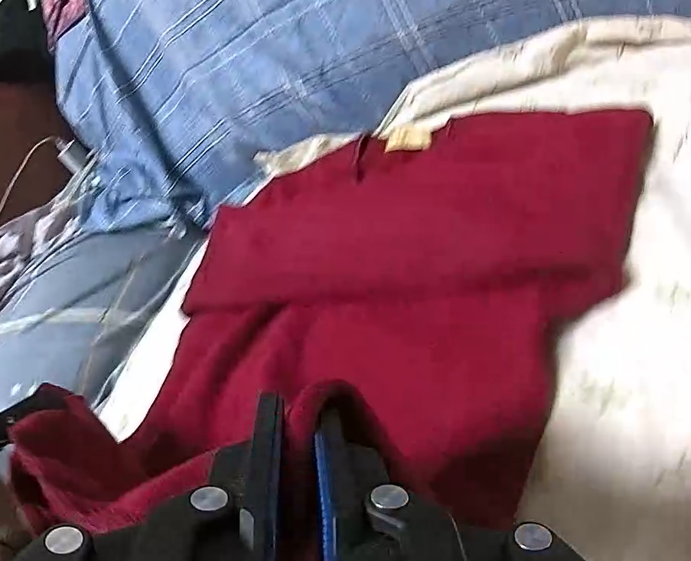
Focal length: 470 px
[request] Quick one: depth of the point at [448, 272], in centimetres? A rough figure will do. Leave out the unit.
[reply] 26
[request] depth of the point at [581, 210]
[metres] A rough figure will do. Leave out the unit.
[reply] 0.22
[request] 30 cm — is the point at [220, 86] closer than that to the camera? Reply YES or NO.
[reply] NO.
